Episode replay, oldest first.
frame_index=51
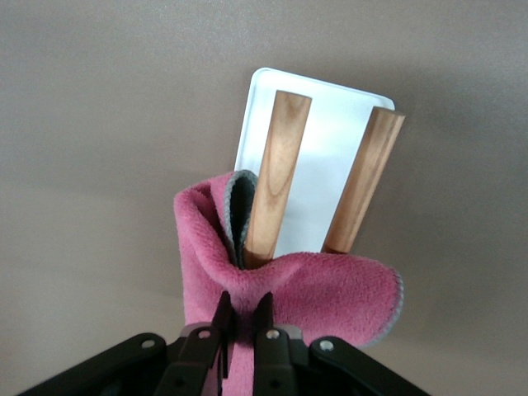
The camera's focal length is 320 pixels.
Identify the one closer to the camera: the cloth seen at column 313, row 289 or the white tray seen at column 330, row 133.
The cloth.
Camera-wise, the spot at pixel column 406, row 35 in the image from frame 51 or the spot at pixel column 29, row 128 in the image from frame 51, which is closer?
The spot at pixel column 406, row 35 in the image from frame 51.
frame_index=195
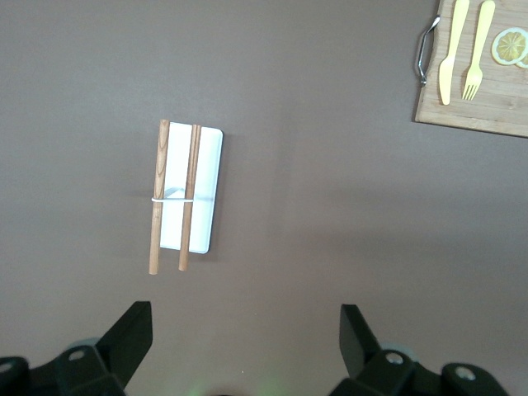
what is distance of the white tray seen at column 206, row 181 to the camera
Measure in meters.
0.597 m.
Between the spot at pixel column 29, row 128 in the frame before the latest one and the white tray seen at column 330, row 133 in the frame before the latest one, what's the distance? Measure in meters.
0.257 m.
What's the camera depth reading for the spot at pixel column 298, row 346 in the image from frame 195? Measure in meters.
0.660 m.
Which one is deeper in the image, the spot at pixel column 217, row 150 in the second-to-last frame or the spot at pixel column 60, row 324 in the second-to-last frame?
The spot at pixel column 60, row 324 in the second-to-last frame.
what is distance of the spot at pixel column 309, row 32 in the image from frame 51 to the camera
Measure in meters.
0.219 m.
